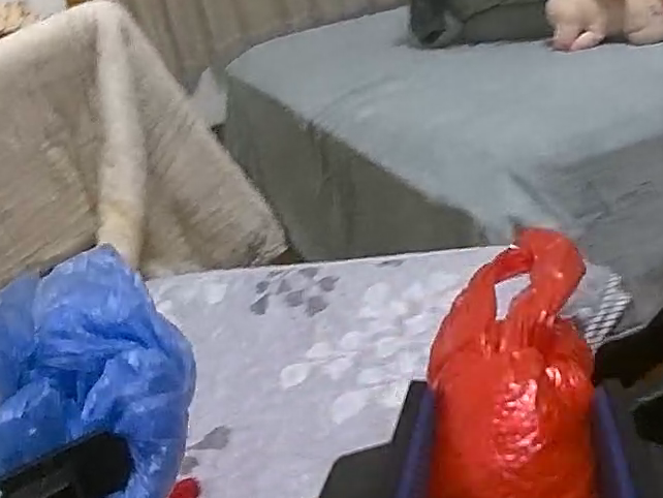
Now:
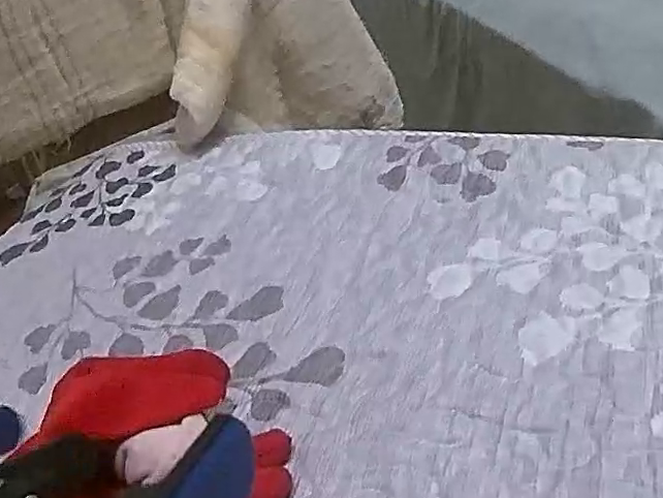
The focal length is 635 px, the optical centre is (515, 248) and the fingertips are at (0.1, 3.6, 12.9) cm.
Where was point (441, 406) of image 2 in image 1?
[286, 452]
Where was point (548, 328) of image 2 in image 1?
[350, 398]
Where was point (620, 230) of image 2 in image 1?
[405, 326]
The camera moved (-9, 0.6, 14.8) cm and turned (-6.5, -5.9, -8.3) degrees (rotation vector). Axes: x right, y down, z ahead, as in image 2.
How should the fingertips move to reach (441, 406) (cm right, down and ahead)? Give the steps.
Match in image 1: (286, 452)
Lens distortion: too large to triangulate
Depth by eye ≈ 24.3 cm
Right of the camera ≈ -2.9 cm
Down from the camera ≈ 6.2 cm
Offset = (right, down, depth) - fingertips = (-2.9, 6.2, 24.3) - (0.1, 3.6, 12.9) = (-3.0, 2.6, 11.4) cm
Would the fingertips close on that exact spot? no
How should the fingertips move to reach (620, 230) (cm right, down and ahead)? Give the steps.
Match in image 1: (405, 326)
Lens distortion: small
Corrected for the turn = (405, 326) rotated by (6.5, 5.9, 8.3) degrees = (467, 242)
Disparity in x = 467 - 620 = -153 px
Pixels from centre = 467 - 515 = -48 px
Depth = (focal length * move right - pixels from centre * move ahead) / disparity = (635 * (-9) - (-48) * 14.8) / (-153) = (-5715 - (-710.4)) / (-153) = -5004.6 / (-153) = 32.7 cm
Right of the camera = (x - centre x) * depth / focal length = (620 - 515) * 32.7 / 635 = 5.4 cm
Down from the camera = (y - centre y) * depth / focal length = (230 - 248) * 32.7 / 635 = -0.9 cm
Offset = (right, down, depth) - fingertips = (5.4, -0.9, 32.7) - (0.1, 3.6, 12.9) = (5.3, -4.5, 19.8) cm
Would the fingertips close on that exact spot? no
